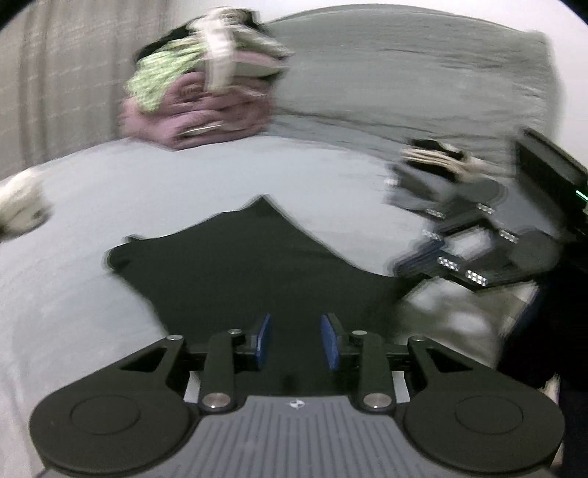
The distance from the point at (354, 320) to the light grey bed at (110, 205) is 51 cm.
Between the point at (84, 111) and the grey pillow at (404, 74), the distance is 243 cm.
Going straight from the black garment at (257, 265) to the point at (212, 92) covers 91 cm.
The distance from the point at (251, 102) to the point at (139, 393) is 126 cm.
